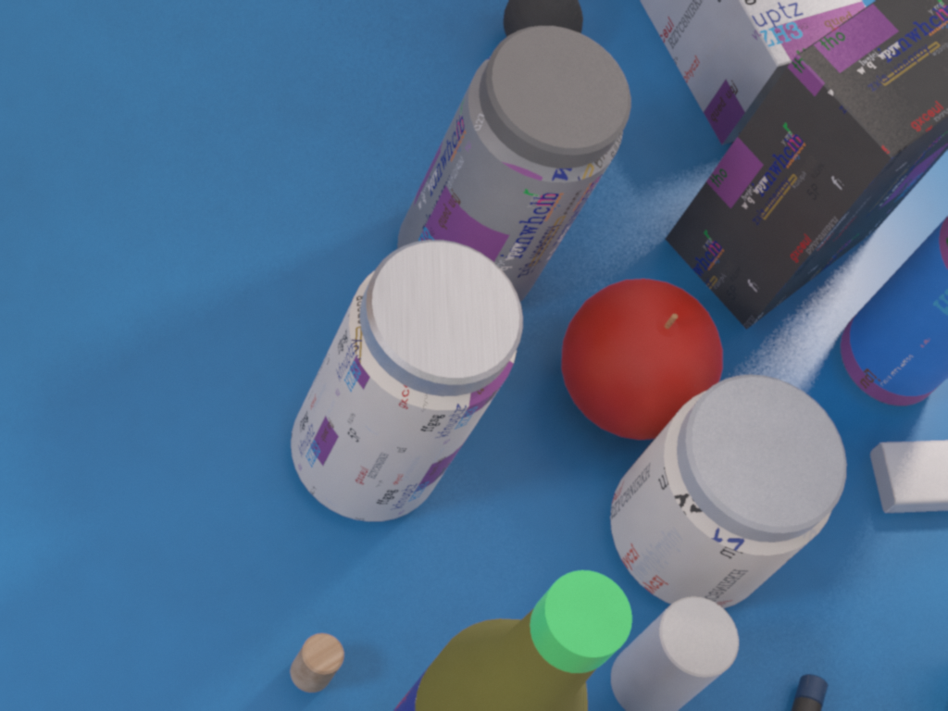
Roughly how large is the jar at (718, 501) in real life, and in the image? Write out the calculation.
Physical span ≈ 11.6 cm
Opposite edges: (638, 581), (817, 403)
Apparent span = sqrt((817 - 638)^2 + (581 - 403)^2) = 252 px
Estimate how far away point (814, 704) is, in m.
0.967
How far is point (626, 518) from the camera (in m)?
0.968
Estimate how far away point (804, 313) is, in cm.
107.3
